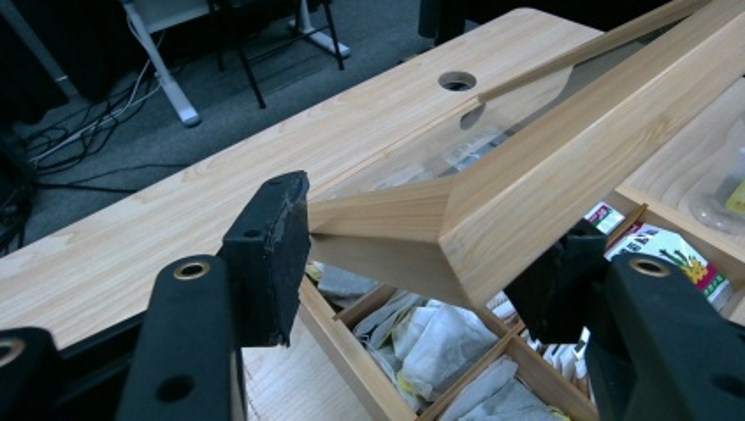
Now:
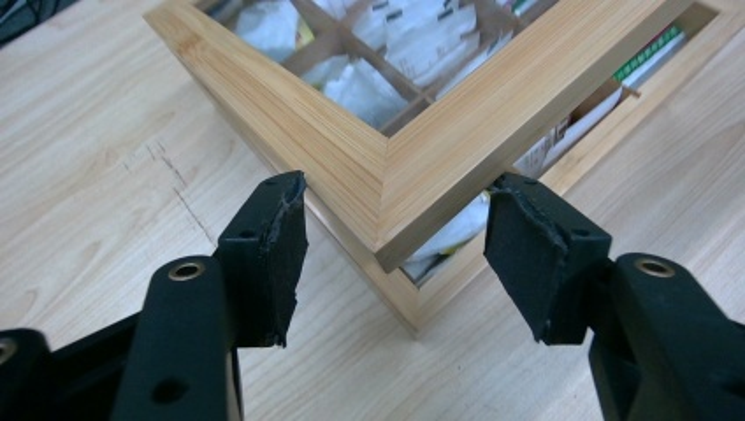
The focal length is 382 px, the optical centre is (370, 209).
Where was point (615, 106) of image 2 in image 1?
hidden
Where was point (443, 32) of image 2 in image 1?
hidden
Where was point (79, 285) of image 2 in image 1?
out of view
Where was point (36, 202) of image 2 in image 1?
hidden
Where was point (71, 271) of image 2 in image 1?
out of view
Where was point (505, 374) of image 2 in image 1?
out of view
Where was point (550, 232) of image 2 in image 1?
on the gripper
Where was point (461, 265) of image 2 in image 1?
out of view
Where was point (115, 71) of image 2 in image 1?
[189, 247]
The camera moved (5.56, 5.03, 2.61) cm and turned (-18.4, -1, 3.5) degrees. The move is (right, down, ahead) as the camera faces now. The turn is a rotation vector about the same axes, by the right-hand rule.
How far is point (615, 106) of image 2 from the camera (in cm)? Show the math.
Match in image 1: hidden, so can't triangulate
Depth by eye ≈ 17.8 cm
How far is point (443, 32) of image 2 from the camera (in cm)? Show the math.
Match in image 1: hidden, so can't triangulate
Depth by eye ≈ 21.0 cm
